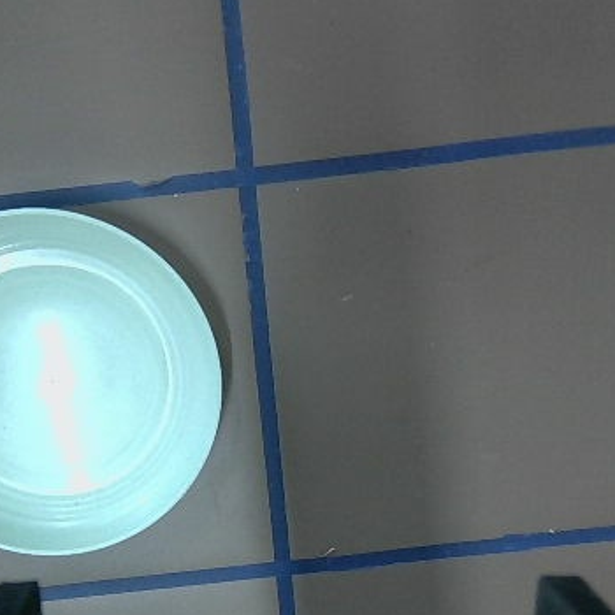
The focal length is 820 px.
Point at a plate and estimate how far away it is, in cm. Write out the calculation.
Location: (43, 380)
Edge pixels: (43, 209), (43, 556)
Size in pixels = 556 − 209 = 347 px
Real size ≈ 19.8 cm
Distance = focal length × real size ÷ size in pixels = 820 × 19.8 ÷ 347 = 46.8 cm
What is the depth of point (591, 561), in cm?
51.1
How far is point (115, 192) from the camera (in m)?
0.457
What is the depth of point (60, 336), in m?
0.469
